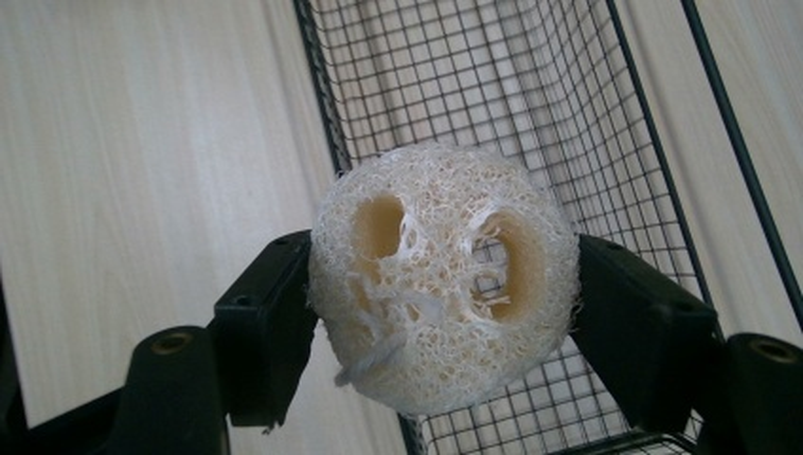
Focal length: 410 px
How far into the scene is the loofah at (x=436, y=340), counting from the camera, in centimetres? about 8.0 centimetres
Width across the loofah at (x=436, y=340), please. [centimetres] about 5.7 centimetres
